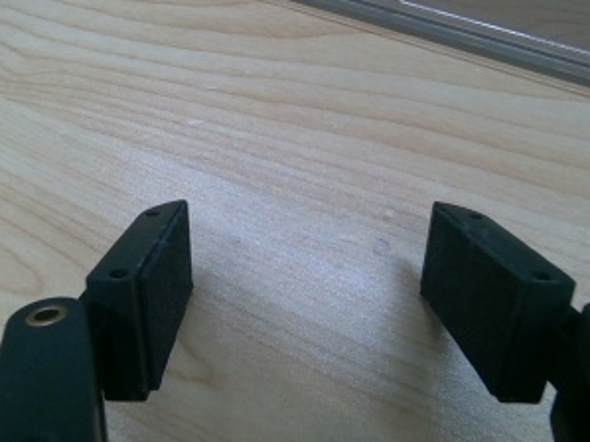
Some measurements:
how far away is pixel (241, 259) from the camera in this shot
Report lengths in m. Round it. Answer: 0.11
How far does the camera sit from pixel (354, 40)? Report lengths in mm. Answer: 154
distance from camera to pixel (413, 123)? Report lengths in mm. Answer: 137
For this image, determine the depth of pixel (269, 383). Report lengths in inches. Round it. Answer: 4
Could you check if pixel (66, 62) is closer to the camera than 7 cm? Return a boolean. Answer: false
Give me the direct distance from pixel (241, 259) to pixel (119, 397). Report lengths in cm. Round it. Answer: 5
